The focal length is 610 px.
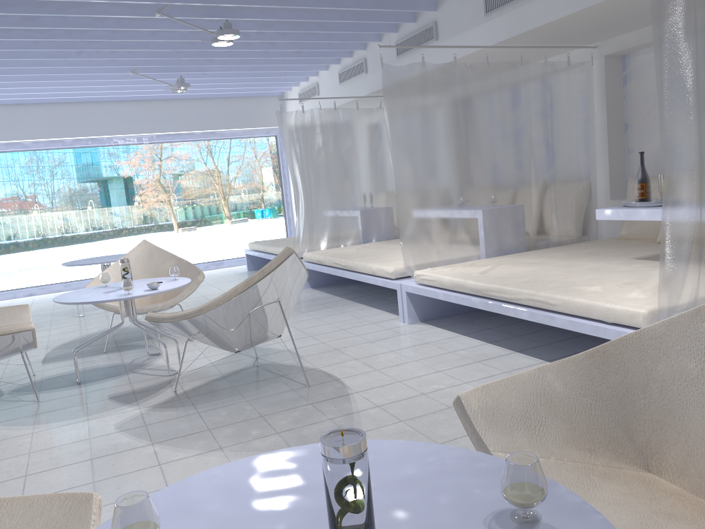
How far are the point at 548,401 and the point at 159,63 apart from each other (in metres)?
5.87

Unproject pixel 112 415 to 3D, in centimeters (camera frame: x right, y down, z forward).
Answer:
(-123, 77, 312)

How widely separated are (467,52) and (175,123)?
16.0 ft

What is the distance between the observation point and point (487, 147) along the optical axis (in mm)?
4663

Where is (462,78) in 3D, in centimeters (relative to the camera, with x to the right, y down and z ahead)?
(82, -138, 453)

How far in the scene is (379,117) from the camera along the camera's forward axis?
6735mm

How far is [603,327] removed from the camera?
9.06 ft

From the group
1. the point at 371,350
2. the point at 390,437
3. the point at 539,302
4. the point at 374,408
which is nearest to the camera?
the point at 390,437

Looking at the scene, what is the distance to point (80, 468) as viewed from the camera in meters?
2.52

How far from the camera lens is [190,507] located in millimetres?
1026

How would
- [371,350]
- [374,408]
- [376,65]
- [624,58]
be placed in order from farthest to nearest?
1. [376,65]
2. [624,58]
3. [371,350]
4. [374,408]

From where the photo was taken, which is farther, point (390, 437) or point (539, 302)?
point (539, 302)

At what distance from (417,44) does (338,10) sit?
0.81m

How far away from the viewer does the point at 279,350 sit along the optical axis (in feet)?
13.4

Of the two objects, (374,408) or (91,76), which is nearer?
(374,408)

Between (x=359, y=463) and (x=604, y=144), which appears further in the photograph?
(x=604, y=144)

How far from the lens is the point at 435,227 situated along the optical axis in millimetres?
4520

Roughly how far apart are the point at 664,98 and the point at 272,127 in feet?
23.8

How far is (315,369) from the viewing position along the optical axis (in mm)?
3560

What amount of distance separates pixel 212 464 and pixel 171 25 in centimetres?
393

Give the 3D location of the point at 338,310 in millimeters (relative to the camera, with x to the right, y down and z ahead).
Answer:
(-120, 389, 5191)

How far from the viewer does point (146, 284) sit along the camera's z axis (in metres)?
3.66

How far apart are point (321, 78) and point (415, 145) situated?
3761 millimetres
